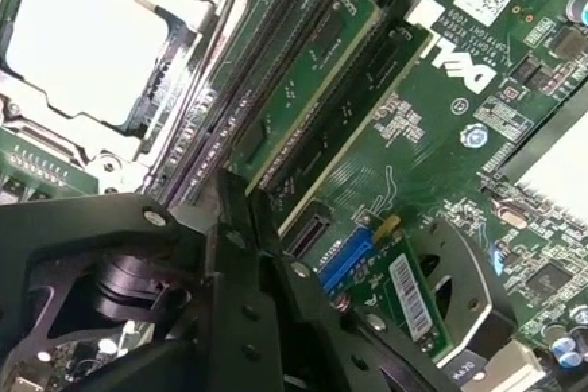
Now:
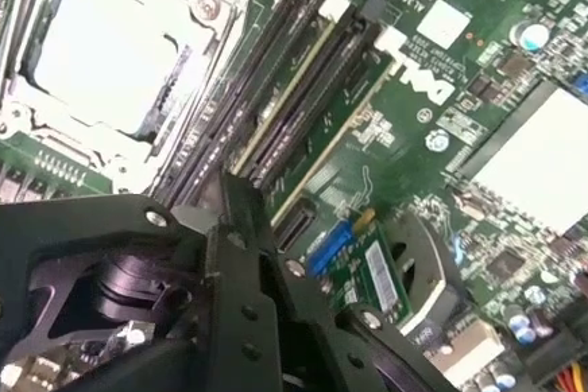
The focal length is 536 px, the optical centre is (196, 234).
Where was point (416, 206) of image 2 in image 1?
[446, 212]
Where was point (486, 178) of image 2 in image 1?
[531, 180]
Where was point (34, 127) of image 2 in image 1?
[8, 118]
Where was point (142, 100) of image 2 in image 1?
[130, 87]
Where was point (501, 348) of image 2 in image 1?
[541, 374]
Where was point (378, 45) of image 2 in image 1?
[409, 18]
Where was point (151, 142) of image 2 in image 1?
[141, 136]
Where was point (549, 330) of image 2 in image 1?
out of view
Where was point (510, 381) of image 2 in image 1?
out of view
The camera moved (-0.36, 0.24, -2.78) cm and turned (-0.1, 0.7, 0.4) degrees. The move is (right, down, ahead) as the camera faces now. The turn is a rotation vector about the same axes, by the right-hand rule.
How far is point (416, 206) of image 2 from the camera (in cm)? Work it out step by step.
Match in image 1: (446, 212)
Lens distortion: small
Corrected for the turn = (446, 212) rotated by (0.1, -0.7, -0.4) degrees = (438, 209)
Parallax in x = 438 − 416 = 22 px
Pixels from centre = 438 − 196 = 242 px
Depth = (focal length × move right − pixels from centre × move ahead) ÷ parallax = (536 × (-0.36) − 242 × (-2.78)) ÷ 22 = (-192.96 − (-672.76)) ÷ 22 = 479.8 ÷ 22 = 21.8 cm
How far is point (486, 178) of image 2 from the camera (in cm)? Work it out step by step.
Match in image 1: (531, 180)
Lens distortion: small
Corrected for the turn = (531, 180) rotated by (0.1, -0.7, -0.4) degrees = (522, 177)
Parallax in x = 522 − 486 = 36 px
Pixels from centre = 522 − 196 = 326 px
Depth = (focal length × move right − pixels from centre × move ahead) ÷ parallax = (536 × (-0.36) − 326 × (-2.78)) ÷ 36 = (-192.96 − (-906.28)) ÷ 36 = 713.32 ÷ 36 = 19.8 cm
